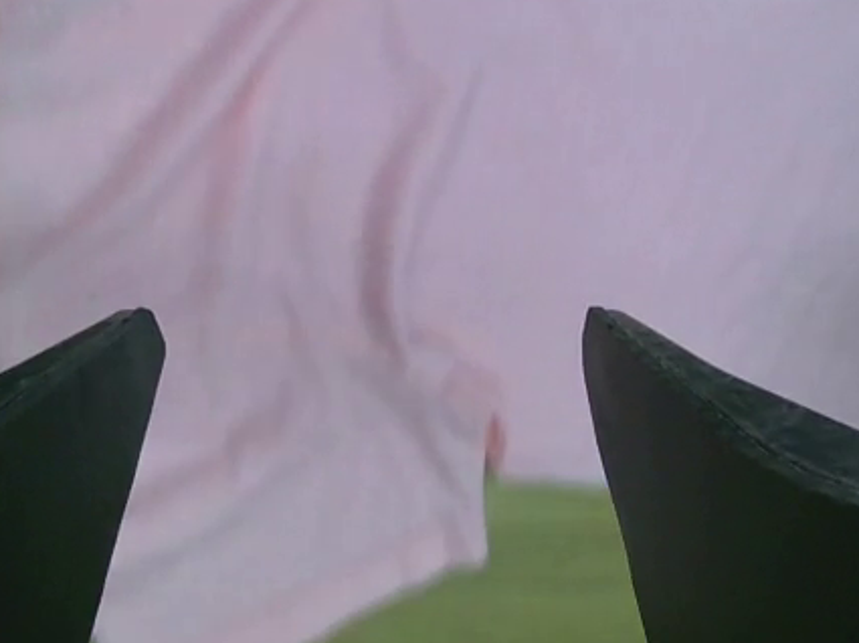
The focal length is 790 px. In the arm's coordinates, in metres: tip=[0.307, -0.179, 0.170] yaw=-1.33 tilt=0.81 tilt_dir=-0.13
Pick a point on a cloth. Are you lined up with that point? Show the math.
Cloth: at (364, 57)
Where the gripper would land, going straight down: (234, 226)
Offset right in the picture ≈ 0.051 m
Offset up in the picture ≈ 0.063 m
Picture right, in the arm's axes = (cos(yaw), sin(yaw)) = (cos(-1.33), sin(-1.33)) = (0.238, -0.971)
Picture up, in the arm's axes = (-sin(yaw), cos(yaw)) = (0.971, 0.238)
Move = offset right * picture right + offset up * picture up = 0.051 * (0.238, -0.971) + 0.063 * (0.971, 0.238) = (0.073, -0.035) m
New position = tip + move = (0.307, -0.179) + (0.073, -0.035) = (0.380, -0.214) m
Distance to move = sqrt(0.073^2 + (-0.035)^2) = 0.081 m
Lined up (within 0.02 m)? 0.081 >= 0.02, so no
